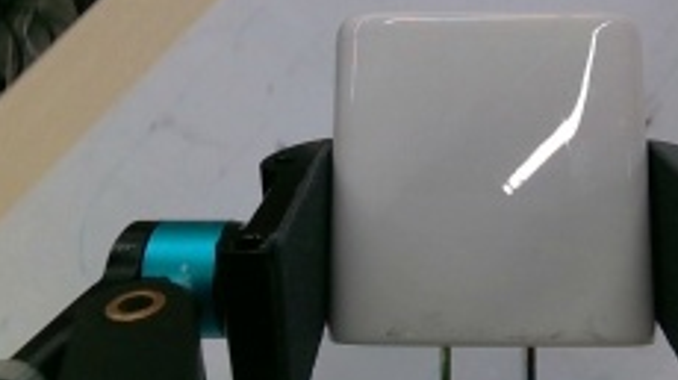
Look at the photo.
**Want the white rounded USB charger block at 487,245 farther from the image centre? Push it from which side, right or left?**
Left

**If a curtain were drawn across the photo starting from the right edge, would the white rounded USB charger block at 487,245 be hidden before the centre is?**
Yes

